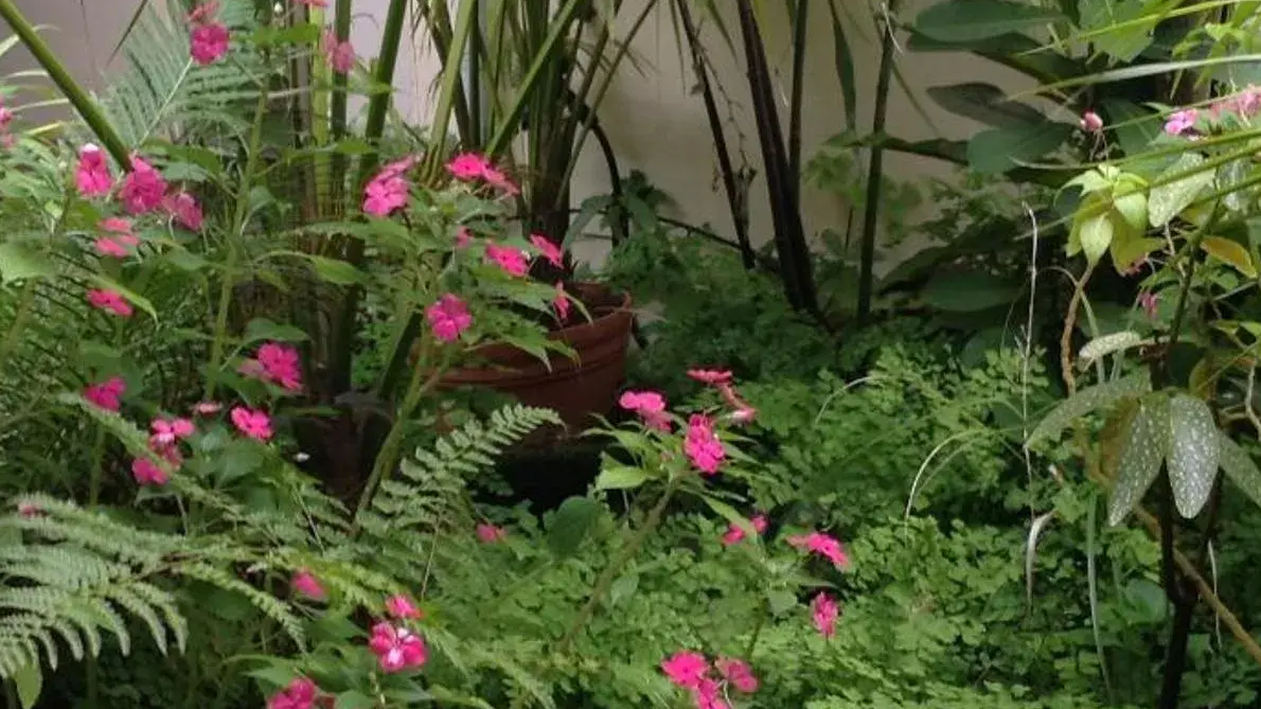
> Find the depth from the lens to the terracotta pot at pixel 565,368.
144.0 in.
